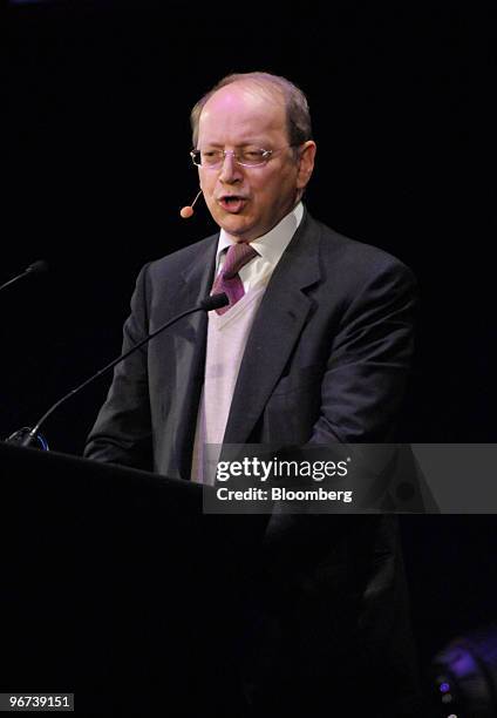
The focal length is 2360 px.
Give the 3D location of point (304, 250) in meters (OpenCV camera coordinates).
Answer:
(0.12, -0.24, 5.16)

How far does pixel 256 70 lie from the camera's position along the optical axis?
22.6 feet

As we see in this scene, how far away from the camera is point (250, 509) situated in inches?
159

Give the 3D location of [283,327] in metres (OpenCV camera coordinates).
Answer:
(0.07, -0.06, 4.87)

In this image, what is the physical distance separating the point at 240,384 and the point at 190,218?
2586mm

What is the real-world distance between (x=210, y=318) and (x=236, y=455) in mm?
639

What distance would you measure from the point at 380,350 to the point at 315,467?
471mm

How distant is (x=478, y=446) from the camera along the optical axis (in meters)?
6.82

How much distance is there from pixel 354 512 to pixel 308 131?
1246mm

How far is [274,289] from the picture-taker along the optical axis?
5016mm

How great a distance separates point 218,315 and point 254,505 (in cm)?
107

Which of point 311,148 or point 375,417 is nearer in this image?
point 375,417

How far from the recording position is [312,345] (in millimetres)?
4797

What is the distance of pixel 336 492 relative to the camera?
4.33 m

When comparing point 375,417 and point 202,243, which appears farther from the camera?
point 202,243

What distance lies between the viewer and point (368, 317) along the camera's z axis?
189 inches

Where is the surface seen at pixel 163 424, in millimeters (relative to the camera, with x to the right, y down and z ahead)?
(-181, 139, 5027)

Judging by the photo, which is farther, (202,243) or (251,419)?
(202,243)

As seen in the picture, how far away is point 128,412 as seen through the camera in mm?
5219

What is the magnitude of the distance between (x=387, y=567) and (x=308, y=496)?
614 mm

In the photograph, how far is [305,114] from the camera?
5.34 m
